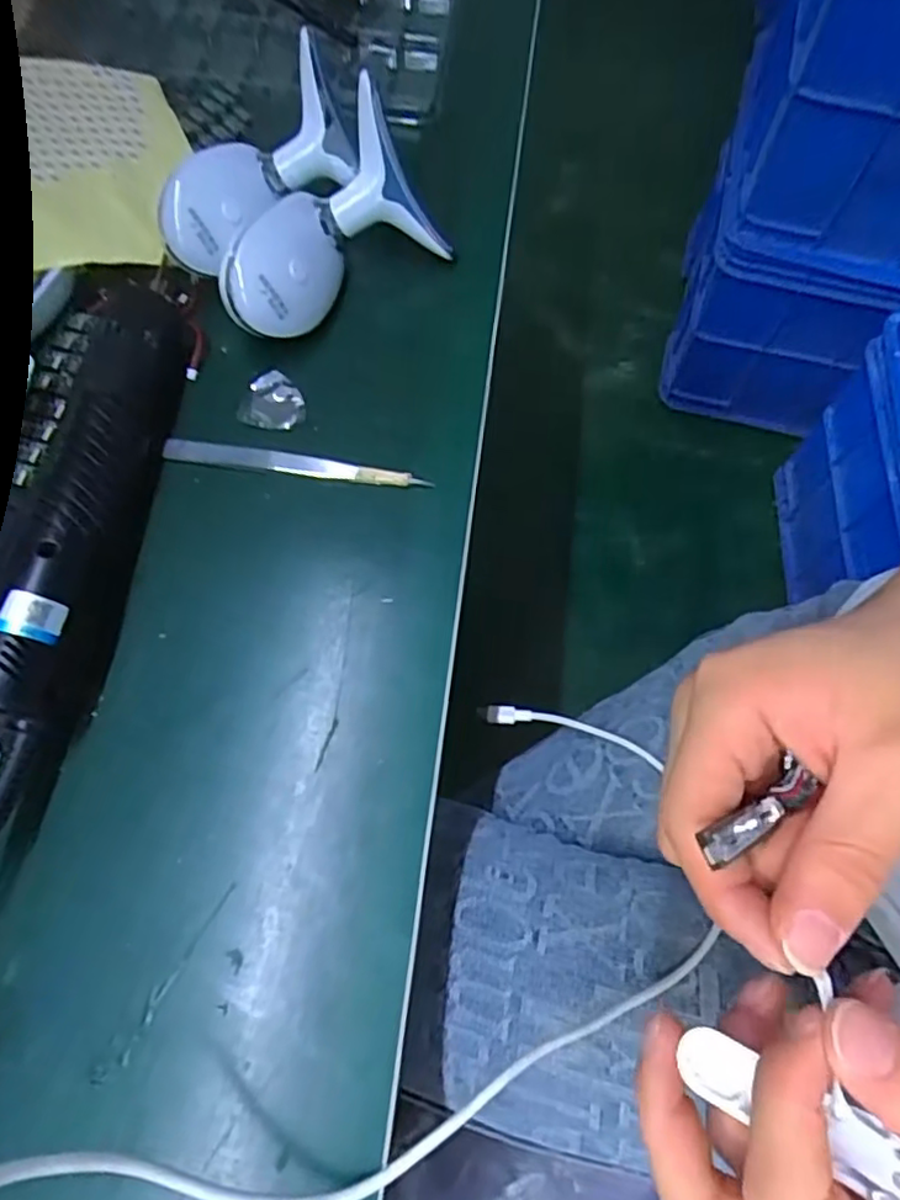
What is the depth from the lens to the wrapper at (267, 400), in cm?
32.9
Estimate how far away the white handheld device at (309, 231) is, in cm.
33.0
